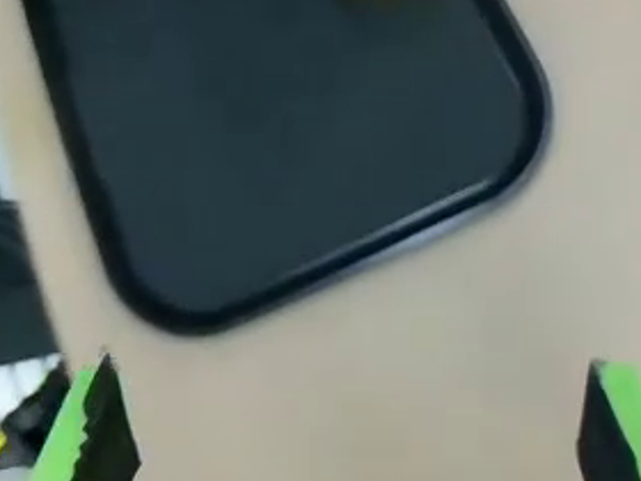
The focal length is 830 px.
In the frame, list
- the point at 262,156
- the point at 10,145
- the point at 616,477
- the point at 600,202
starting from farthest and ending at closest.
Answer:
the point at 10,145, the point at 262,156, the point at 600,202, the point at 616,477

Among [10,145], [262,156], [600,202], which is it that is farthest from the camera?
[10,145]

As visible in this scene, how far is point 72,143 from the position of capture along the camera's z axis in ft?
1.56

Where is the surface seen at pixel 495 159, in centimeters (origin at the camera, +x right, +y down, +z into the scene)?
(9.3, -4.2, 43.2)

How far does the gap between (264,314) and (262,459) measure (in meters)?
0.08

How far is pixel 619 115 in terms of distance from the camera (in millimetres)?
425

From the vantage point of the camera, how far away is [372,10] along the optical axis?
1.495 feet

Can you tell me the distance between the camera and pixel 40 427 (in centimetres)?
60.2

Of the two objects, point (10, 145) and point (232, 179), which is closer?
point (232, 179)

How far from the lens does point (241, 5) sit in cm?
47.2

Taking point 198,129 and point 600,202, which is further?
point 198,129

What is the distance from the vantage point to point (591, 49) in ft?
1.42

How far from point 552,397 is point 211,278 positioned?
19.4 cm

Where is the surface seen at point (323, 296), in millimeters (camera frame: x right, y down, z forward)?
(2, 30, 446)

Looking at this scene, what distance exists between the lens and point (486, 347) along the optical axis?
0.43m

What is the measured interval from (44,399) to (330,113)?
1.106ft

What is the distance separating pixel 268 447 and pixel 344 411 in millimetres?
46

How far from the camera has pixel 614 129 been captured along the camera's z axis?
42.5cm

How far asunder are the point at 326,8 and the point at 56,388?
0.36 meters

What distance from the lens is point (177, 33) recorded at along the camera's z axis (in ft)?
1.57

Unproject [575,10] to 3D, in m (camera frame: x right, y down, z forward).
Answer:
(0.143, -0.127, 0.436)

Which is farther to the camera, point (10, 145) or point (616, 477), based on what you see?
point (10, 145)

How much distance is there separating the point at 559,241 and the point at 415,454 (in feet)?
0.44
